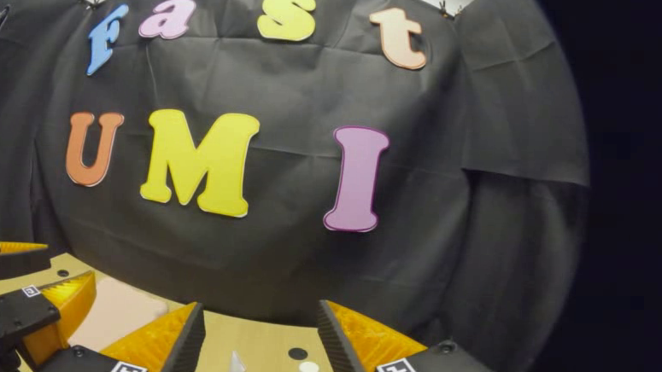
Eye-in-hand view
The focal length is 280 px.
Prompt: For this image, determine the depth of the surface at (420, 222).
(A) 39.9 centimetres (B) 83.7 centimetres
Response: B

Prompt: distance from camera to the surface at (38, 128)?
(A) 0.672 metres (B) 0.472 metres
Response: A

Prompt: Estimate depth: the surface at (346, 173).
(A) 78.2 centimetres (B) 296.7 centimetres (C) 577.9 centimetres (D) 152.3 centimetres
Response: A

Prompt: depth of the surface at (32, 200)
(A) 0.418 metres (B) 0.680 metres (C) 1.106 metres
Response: B

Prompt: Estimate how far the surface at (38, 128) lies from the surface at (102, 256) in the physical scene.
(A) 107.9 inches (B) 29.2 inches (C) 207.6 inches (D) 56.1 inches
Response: B

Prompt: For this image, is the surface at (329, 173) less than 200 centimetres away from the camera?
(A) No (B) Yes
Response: B

